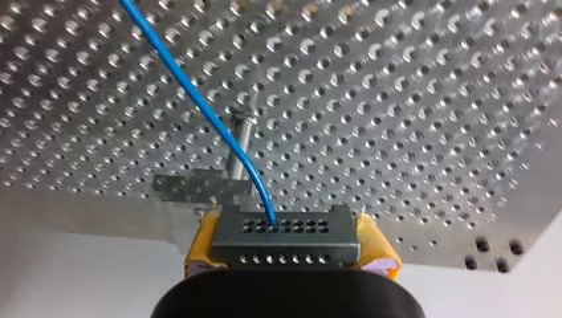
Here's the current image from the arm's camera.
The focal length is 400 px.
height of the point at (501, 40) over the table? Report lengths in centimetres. 0.0
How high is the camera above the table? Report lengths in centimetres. 22.0
